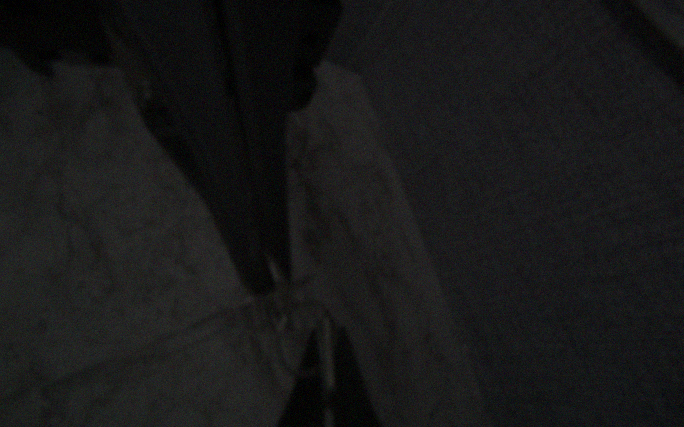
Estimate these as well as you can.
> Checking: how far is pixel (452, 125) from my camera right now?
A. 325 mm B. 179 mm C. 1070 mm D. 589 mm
D
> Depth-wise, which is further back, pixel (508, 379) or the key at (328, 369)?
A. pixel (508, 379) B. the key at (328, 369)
A
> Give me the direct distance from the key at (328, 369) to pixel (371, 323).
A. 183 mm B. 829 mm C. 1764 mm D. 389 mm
D
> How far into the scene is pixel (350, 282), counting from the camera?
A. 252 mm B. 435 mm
B
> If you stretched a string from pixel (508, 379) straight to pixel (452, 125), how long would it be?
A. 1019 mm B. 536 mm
B
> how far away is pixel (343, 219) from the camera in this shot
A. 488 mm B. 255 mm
A
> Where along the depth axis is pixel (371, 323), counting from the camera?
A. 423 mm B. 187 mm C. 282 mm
A
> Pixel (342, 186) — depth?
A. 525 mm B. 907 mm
A
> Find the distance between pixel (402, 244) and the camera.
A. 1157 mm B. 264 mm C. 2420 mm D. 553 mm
D
